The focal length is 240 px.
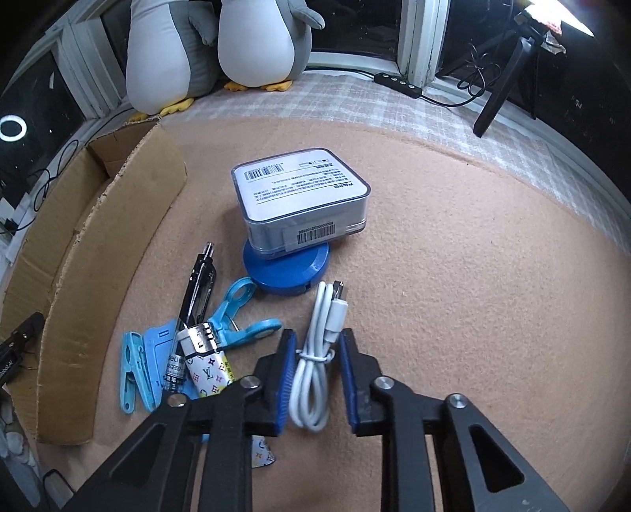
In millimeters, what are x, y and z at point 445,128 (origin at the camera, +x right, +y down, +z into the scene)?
(140, -160, 205)

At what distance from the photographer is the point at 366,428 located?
0.212 ft

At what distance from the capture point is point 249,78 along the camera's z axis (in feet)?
0.76

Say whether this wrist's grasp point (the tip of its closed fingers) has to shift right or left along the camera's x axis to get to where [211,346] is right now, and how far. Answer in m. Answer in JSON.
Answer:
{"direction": "left", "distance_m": 0.052}

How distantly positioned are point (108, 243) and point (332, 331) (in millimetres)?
147

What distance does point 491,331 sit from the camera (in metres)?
0.12

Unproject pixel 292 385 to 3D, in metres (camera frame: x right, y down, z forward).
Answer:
(-0.012, 0.053, 0.105)

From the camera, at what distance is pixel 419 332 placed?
0.12 m

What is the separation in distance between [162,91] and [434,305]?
41.9 centimetres

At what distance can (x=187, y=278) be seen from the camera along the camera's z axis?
0.475 ft

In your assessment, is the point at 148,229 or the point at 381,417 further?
the point at 148,229

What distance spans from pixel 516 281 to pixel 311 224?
15.1 centimetres

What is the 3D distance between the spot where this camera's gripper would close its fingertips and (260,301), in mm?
40

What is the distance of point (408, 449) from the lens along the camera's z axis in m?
0.05

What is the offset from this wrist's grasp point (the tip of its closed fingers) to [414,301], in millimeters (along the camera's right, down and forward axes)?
(55, -20, 3)

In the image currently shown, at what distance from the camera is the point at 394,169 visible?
0.572 feet

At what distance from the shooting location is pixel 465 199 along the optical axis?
16.1 cm

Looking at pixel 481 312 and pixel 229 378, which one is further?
pixel 481 312

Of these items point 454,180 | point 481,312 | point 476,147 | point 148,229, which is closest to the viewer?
point 481,312

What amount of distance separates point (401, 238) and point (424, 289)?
36 mm

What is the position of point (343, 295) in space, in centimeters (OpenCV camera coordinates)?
(1.5, 1.3, 13.6)

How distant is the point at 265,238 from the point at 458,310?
0.12m

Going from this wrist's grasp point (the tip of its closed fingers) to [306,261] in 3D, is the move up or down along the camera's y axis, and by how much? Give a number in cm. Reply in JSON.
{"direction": "up", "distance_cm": 4.3}

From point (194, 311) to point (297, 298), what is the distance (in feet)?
0.20

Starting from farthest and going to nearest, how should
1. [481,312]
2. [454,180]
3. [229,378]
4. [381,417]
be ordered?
[454,180] → [481,312] → [229,378] → [381,417]

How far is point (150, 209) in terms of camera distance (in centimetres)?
14.5

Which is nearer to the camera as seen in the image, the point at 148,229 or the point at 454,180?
the point at 148,229
